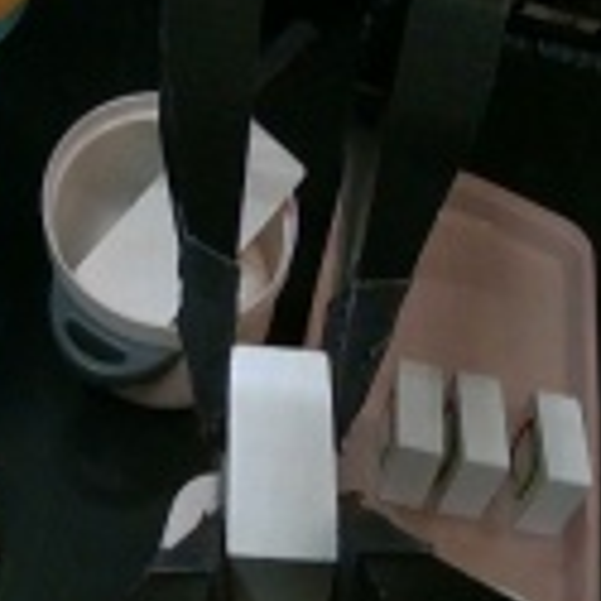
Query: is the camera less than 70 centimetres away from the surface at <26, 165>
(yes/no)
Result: Yes
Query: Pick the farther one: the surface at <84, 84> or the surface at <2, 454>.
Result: The surface at <84, 84>
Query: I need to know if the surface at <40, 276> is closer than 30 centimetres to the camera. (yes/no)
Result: No
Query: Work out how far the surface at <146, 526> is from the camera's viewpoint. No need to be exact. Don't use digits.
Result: Thirty-two centimetres
